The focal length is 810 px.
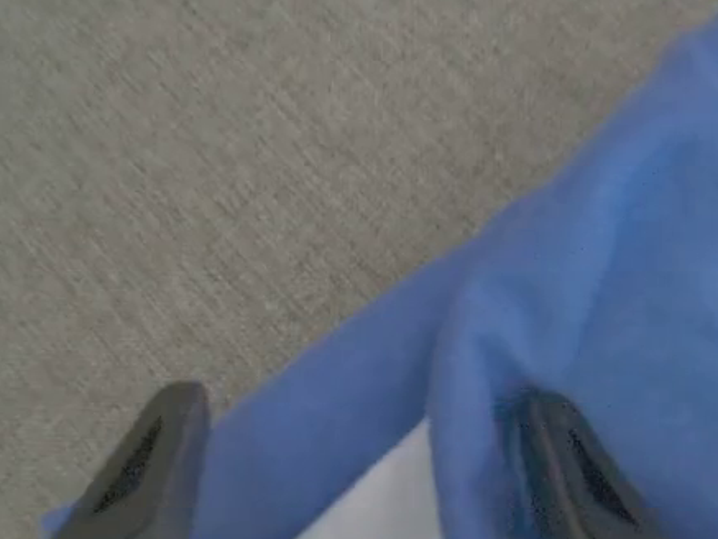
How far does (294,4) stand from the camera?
152 millimetres

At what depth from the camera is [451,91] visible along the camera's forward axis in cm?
14.3

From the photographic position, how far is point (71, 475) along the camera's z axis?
0.135m

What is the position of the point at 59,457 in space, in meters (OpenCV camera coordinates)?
(-0.051, 0.033, 0.136)

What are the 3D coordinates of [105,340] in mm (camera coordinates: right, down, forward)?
(-44, 13, 139)

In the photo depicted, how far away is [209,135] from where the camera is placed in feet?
0.480

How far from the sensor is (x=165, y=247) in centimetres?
14.2

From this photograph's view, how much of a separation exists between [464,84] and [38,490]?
101mm

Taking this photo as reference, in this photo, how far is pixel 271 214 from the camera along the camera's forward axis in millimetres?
141

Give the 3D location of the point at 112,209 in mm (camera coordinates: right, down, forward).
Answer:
(-44, -11, 146)

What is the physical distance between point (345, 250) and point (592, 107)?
0.048 meters

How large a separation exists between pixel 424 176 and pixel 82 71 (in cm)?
6.8

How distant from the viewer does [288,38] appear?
150 mm

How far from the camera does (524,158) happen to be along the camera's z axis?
0.138m

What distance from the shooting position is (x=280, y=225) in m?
0.140
